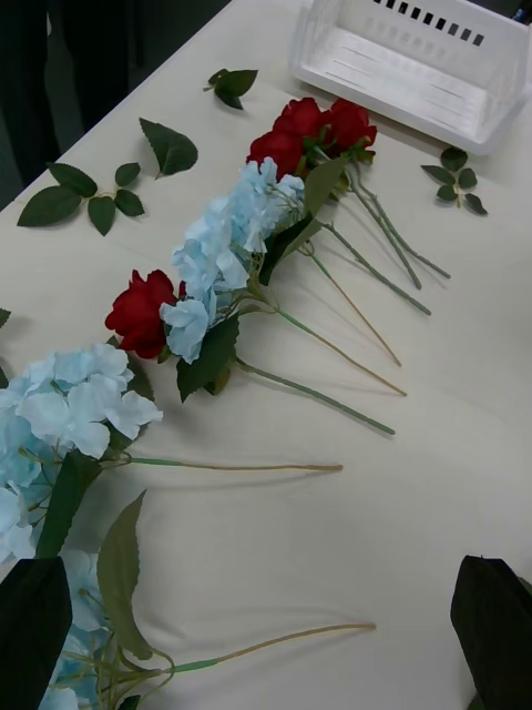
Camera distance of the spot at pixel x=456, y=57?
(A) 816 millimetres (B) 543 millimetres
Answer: (A) 816 millimetres
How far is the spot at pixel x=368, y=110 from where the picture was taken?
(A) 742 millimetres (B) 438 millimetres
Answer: (A) 742 millimetres
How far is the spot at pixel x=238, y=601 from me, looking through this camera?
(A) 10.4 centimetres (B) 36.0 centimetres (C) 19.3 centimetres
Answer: (B) 36.0 centimetres
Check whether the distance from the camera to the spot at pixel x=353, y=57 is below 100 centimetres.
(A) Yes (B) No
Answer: (A) Yes
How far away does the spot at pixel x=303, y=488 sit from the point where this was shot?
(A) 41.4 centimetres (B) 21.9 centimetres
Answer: (A) 41.4 centimetres
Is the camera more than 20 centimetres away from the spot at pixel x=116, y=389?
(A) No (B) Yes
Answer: (B) Yes
